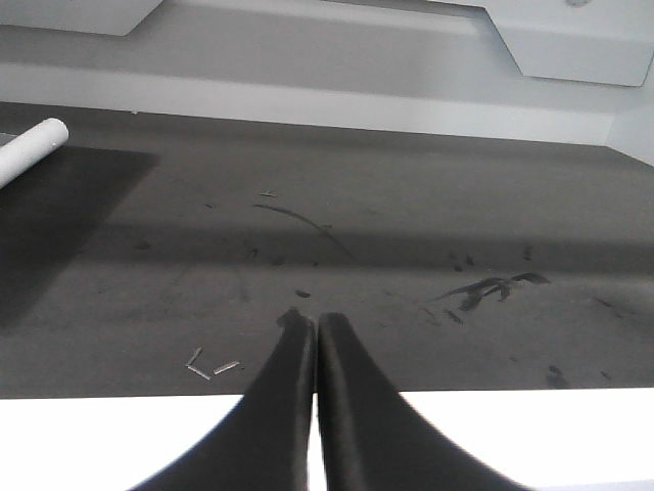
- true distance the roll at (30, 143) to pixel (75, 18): 13.3 in
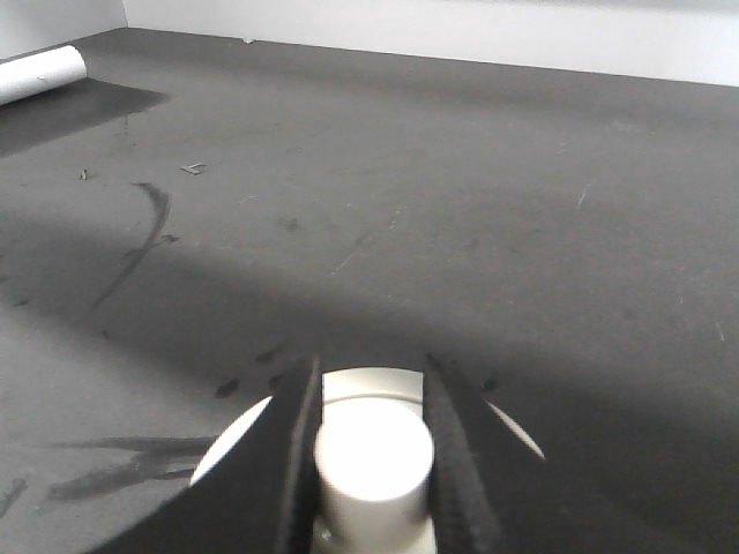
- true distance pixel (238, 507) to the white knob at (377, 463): 1.4 in
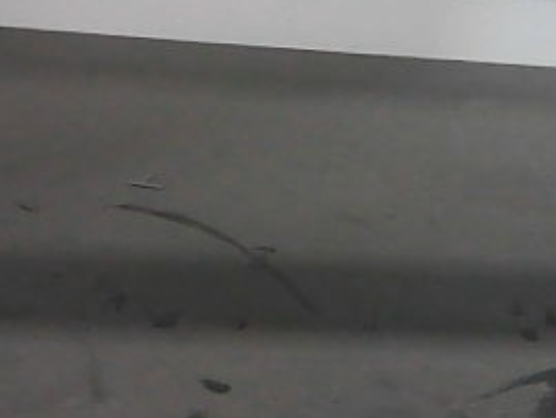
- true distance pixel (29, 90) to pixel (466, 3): 17.9 in
